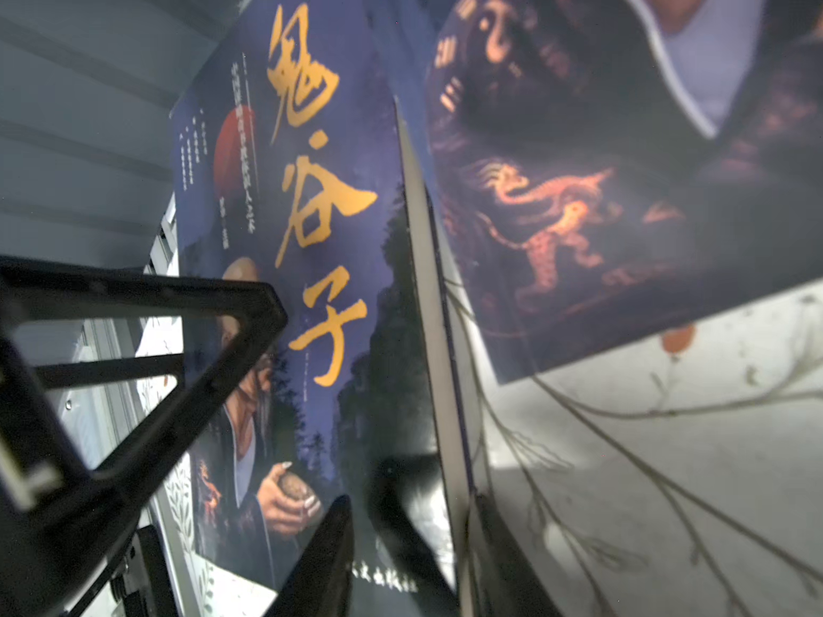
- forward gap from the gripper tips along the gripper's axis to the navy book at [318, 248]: 4 centimetres
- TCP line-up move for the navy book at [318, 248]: 3 centimetres left and 6 centimetres up
